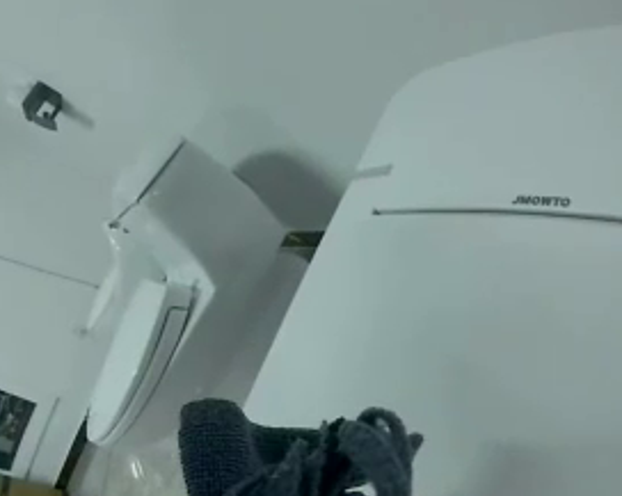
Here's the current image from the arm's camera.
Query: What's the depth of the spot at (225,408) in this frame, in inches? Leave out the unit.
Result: 3.3
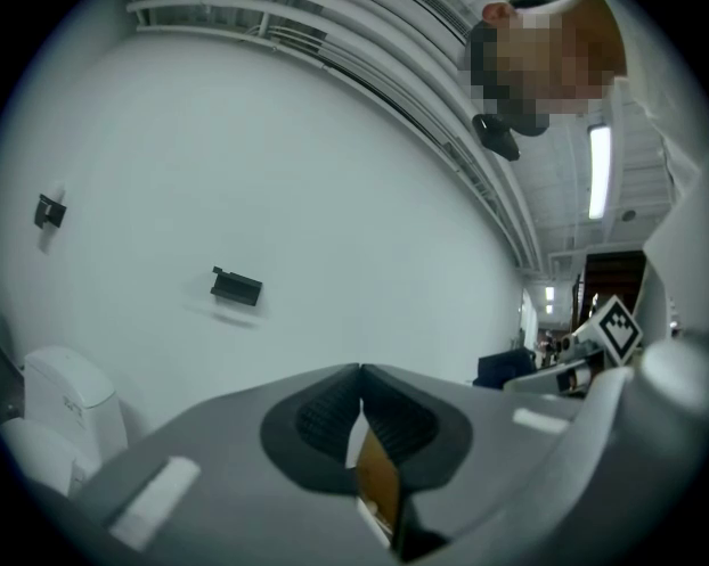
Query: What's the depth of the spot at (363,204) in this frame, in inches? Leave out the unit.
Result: 33.0
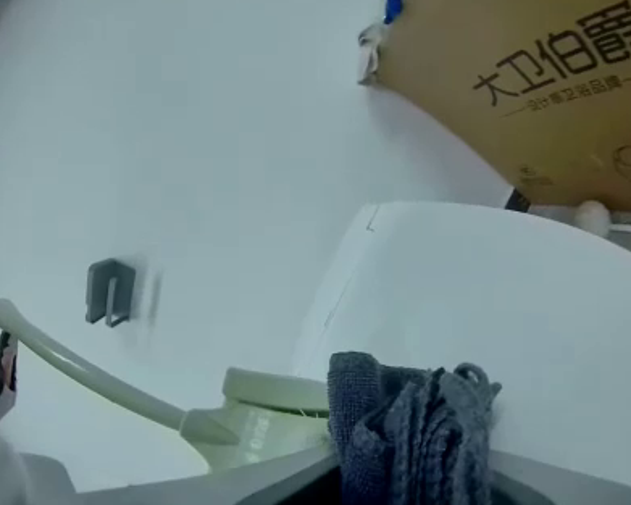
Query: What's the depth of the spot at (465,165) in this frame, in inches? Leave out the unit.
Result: 24.4
